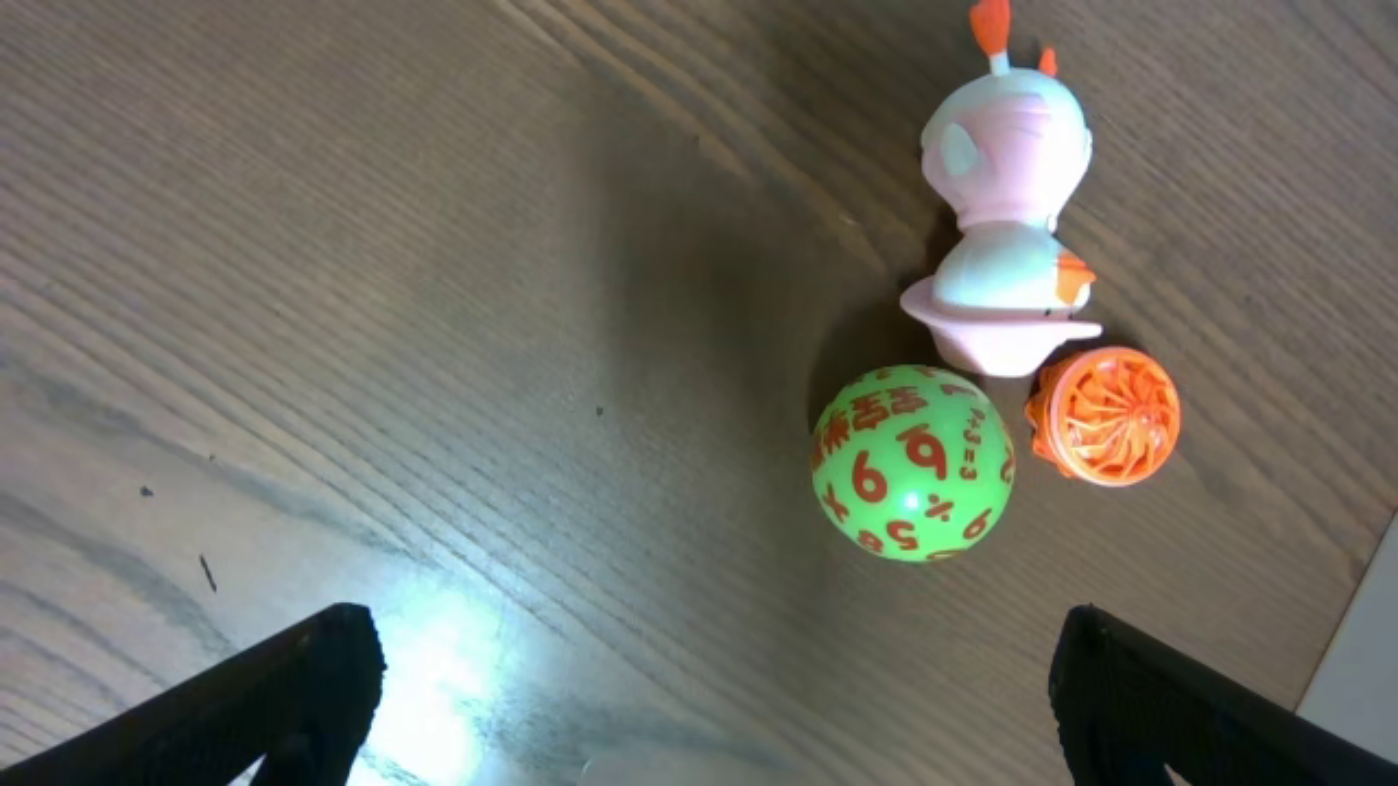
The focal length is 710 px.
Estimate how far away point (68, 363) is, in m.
0.239
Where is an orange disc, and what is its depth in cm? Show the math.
Pixel: (1104, 405)
Edges: (1103, 350), (1103, 483)
Size in pixels = 483 - 350 = 133 px
True size: about 5.0 cm
Distance = focal length * true size / size in pixels = 710 * 5.0 / 133 = 26.7 cm
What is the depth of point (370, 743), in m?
0.251
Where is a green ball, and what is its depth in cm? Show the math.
Pixel: (914, 448)
Edges: (811, 463), (1014, 463)
Size in pixels = 1014 - 811 = 203 px
True size: about 6.3 cm
Distance = focal length * true size / size in pixels = 710 * 6.3 / 203 = 22.0 cm
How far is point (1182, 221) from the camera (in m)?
0.293
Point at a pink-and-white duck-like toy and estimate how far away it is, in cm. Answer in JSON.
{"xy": [1008, 138], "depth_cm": 23.4}
